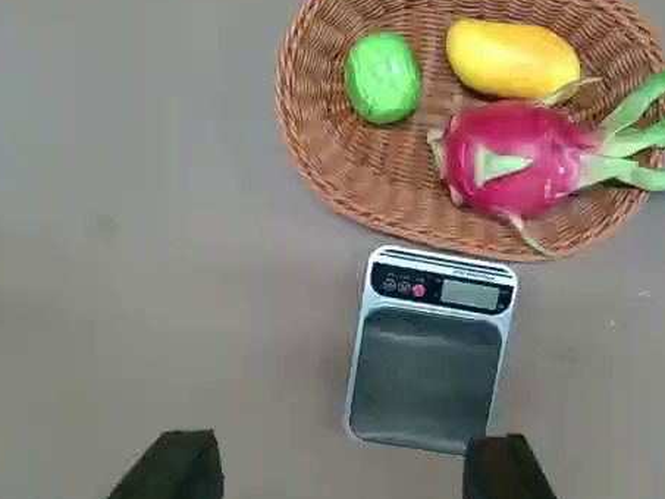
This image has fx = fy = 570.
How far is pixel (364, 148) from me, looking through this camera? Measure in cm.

That's 55.6 centimeters.

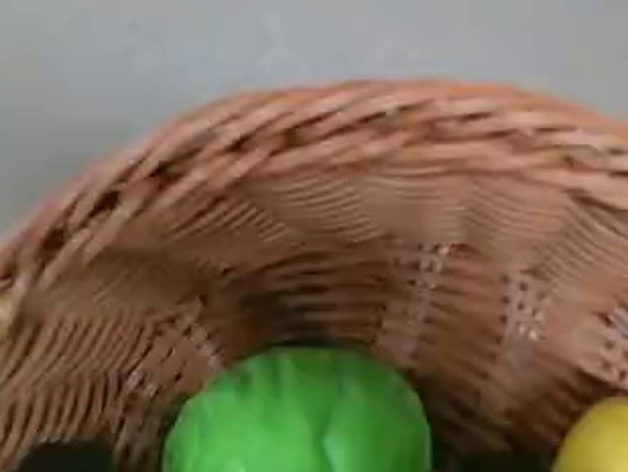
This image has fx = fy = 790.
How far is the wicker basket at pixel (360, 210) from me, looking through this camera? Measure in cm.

That's 19.1 centimeters.

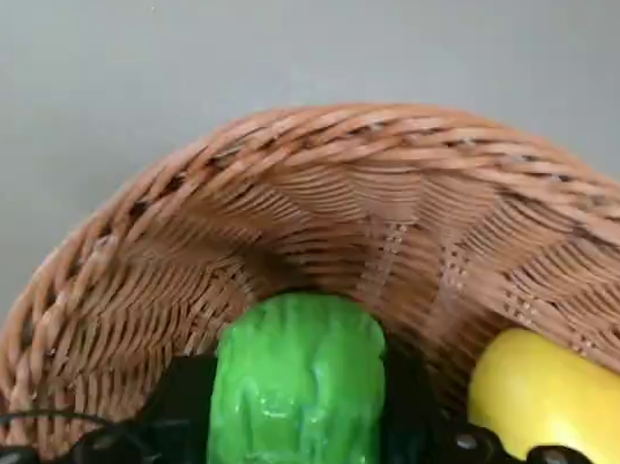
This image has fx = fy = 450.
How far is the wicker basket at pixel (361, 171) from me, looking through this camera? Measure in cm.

That's 13.9 centimeters.

